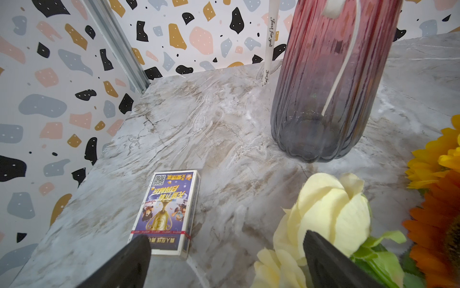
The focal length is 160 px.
**How close are the fingertips to the card box at x=166, y=212, distance-wise in cm? No need to be exact.**
10

